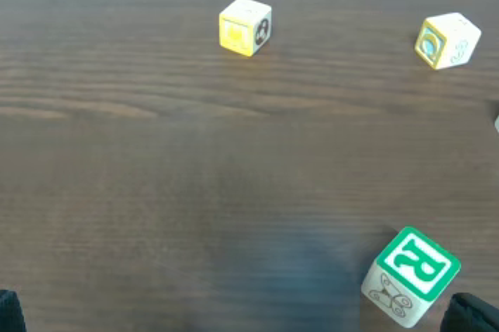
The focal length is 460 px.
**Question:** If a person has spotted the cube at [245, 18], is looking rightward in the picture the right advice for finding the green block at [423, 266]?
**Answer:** Yes

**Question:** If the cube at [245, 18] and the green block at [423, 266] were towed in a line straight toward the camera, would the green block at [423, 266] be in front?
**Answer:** Yes

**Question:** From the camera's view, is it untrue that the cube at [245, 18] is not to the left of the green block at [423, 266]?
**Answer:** Yes

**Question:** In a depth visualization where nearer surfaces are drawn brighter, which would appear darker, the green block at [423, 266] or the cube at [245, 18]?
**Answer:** The cube

